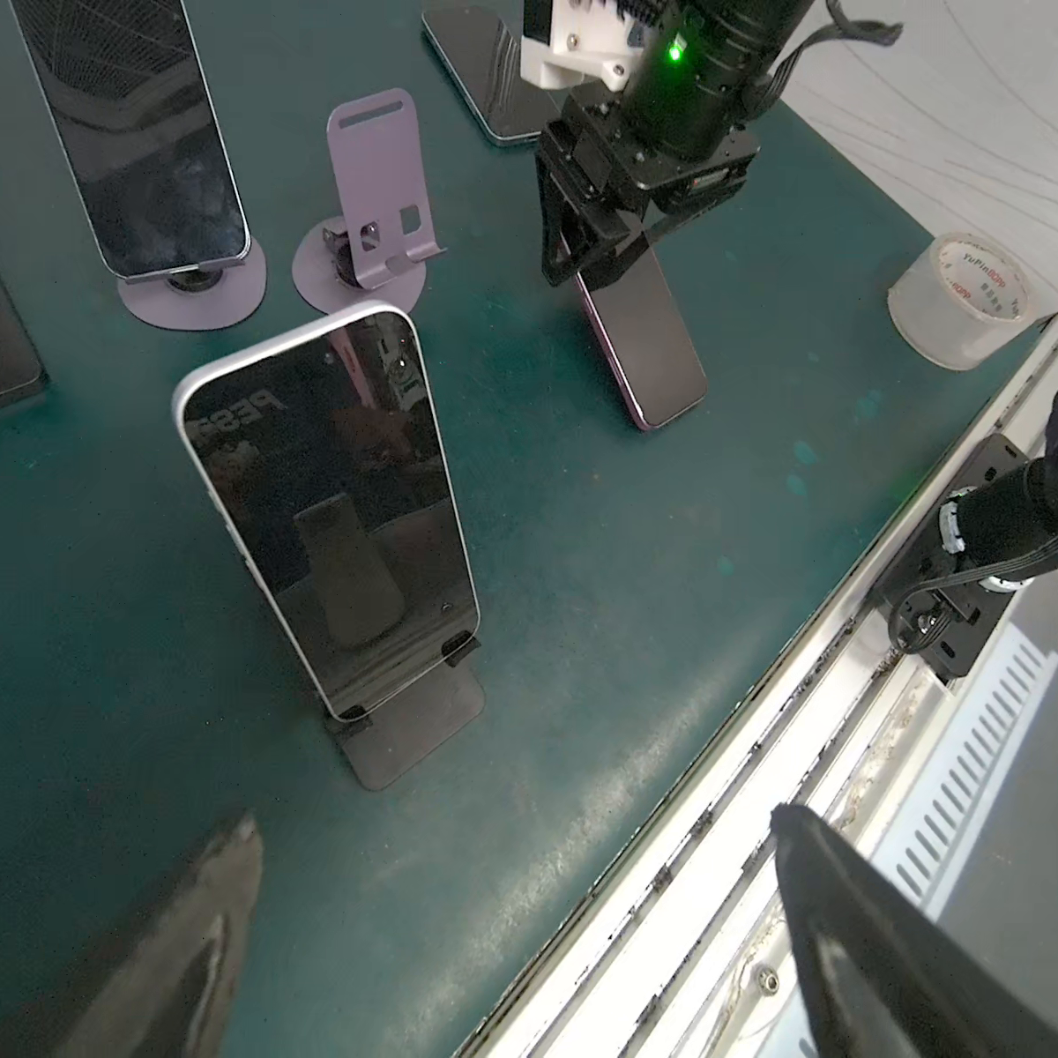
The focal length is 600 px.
If the tape roll near (962, 302) and the white-rimmed phone near (304, 416) swapped places, would the tape roll near (962, 302) end up farther left in the picture?
Yes
When the tape roll near (962, 302) is spotted before the white-rimmed phone near (304, 416) during a straight side-to-side glance across the photo, toward which side, right or left, is the glance moving?
Left
If you set aside whichever of the tape roll near (962, 302) and the white-rimmed phone near (304, 416) is farther from the camera, is the tape roll near (962, 302) what remains?
No
